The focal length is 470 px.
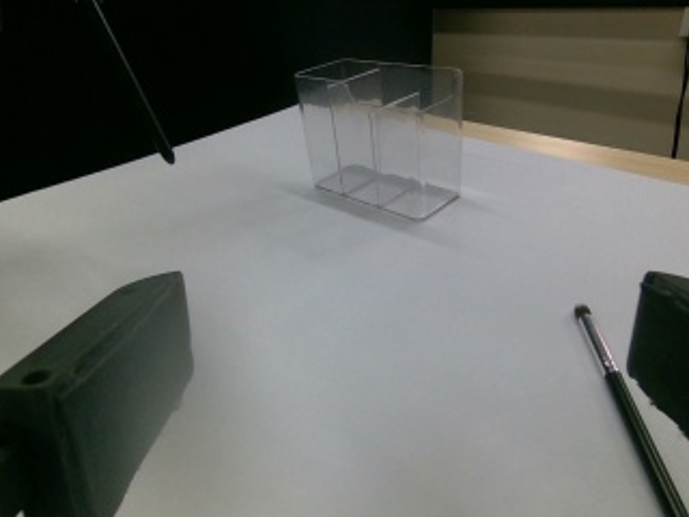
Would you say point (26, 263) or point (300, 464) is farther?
point (26, 263)

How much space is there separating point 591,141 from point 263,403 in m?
1.504

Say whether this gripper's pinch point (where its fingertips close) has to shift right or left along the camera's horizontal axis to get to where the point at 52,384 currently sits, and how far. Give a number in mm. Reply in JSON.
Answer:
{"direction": "left", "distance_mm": 49}

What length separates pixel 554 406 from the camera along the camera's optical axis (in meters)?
0.205

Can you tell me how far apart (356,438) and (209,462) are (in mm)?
64

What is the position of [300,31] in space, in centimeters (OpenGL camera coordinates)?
(-9.5, 49.6, -102.2)

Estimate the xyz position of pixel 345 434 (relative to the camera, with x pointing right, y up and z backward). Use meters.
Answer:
(0.001, -0.078, -0.208)

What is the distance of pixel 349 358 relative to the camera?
0.246m

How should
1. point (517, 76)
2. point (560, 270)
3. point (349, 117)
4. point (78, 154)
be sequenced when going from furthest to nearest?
point (517, 76) > point (78, 154) > point (349, 117) > point (560, 270)

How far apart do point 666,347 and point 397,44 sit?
4.286ft

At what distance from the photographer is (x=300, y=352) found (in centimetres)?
25.5

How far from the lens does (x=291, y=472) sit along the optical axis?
7.71 inches

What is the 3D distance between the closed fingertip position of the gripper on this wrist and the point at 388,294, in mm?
176

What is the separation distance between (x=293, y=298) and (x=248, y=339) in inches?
1.61

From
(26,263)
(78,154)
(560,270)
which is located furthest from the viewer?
(78,154)

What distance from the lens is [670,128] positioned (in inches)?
49.18

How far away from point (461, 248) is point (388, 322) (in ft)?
0.290

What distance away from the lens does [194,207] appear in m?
0.428

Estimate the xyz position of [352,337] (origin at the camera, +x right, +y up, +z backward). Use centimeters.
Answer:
(0.5, -4.3, -26.0)

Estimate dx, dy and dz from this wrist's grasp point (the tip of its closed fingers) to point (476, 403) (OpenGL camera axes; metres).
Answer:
(0.046, -0.060, -0.099)

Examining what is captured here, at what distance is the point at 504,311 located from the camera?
261mm

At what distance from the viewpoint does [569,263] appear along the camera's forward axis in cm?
29.0

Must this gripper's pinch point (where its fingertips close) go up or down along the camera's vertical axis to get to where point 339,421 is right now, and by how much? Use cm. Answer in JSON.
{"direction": "down", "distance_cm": 6.8}

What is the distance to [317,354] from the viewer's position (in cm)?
25.2

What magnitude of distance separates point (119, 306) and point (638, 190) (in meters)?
0.392

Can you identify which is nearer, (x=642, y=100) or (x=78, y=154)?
(x=78, y=154)
